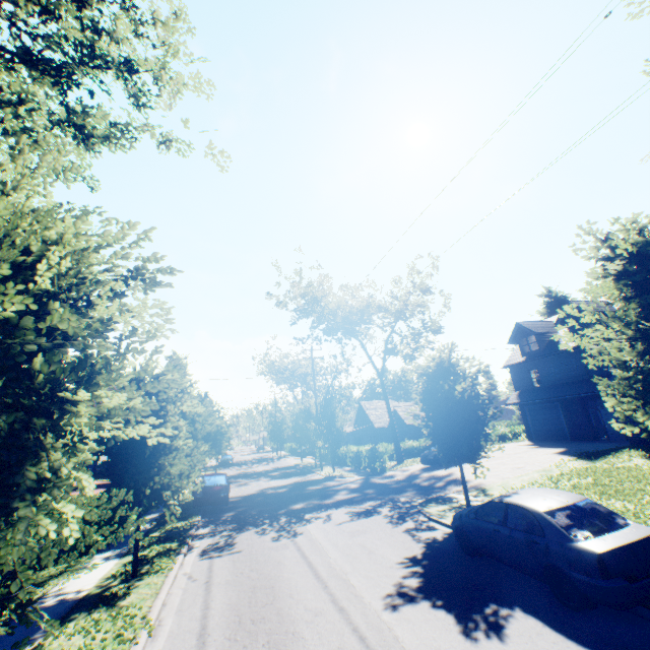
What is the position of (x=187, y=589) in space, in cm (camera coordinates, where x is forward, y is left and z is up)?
(841, 356, -685)

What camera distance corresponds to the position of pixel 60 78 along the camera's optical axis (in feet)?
21.8

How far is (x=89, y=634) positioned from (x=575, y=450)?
24.4m

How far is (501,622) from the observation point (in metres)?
5.80

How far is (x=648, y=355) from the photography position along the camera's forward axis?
6145 millimetres

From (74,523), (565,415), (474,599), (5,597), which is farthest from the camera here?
(565,415)

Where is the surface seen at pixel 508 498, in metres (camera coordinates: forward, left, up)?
(7.77, -4.38, -4.14)

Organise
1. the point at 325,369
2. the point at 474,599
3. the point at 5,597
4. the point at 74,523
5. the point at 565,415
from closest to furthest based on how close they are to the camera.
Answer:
the point at 74,523 < the point at 5,597 < the point at 474,599 < the point at 565,415 < the point at 325,369

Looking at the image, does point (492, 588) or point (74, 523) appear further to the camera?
point (492, 588)

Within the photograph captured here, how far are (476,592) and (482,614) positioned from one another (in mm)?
871

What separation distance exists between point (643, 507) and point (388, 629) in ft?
35.5

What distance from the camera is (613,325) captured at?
6285mm

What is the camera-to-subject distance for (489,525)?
312 inches

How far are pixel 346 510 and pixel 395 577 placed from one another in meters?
7.41

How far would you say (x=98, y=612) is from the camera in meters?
7.39

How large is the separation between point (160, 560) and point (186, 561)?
768 mm

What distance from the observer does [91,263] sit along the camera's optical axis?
144 inches

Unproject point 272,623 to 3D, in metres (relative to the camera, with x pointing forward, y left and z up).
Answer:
(6.48, 1.04, -5.95)

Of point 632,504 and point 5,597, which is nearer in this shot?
point 5,597

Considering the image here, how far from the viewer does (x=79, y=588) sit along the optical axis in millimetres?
8883

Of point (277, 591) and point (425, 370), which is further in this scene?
point (425, 370)

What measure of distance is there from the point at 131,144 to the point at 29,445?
1092 centimetres

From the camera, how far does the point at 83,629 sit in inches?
265
